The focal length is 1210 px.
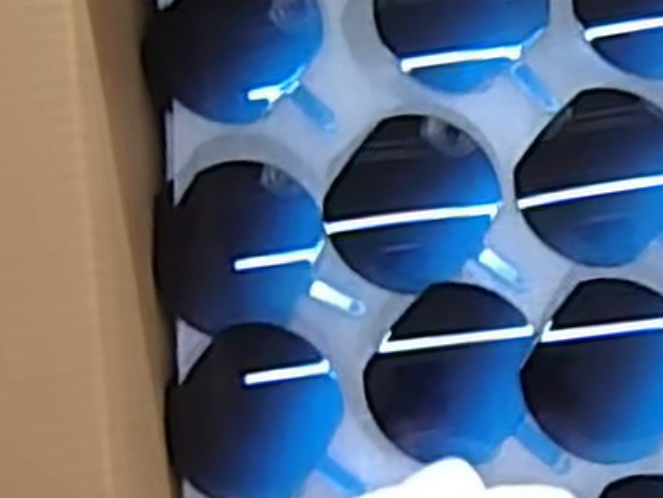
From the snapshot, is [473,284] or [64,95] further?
[473,284]

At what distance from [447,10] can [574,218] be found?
15.4 cm

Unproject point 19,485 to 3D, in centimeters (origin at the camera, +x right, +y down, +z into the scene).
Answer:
(-9.7, 7.3, 39.2)

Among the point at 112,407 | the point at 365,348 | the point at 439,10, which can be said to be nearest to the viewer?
the point at 112,407

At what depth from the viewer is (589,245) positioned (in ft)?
1.433

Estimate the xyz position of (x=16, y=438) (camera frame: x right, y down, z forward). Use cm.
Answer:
(-10.0, 6.0, 39.8)

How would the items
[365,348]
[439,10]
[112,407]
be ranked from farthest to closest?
[439,10], [365,348], [112,407]

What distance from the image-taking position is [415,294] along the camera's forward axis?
0.438 meters

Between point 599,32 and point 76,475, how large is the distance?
23.7 cm

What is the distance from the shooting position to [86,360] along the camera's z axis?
38.6cm

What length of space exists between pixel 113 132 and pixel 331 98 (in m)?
0.080

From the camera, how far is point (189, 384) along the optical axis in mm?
463

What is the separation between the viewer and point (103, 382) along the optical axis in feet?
1.272

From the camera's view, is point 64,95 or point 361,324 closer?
point 64,95

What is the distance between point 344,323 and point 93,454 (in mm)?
101

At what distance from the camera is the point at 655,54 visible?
0.437m

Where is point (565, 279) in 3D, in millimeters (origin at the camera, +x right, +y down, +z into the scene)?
(85, 11, 434)

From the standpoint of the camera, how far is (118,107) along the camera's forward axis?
43.7 cm

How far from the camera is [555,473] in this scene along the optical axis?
42.7 cm

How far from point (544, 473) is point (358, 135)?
0.139m

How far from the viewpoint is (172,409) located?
1.483 ft

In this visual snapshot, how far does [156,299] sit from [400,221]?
9.4 cm

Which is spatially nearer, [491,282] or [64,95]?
[64,95]
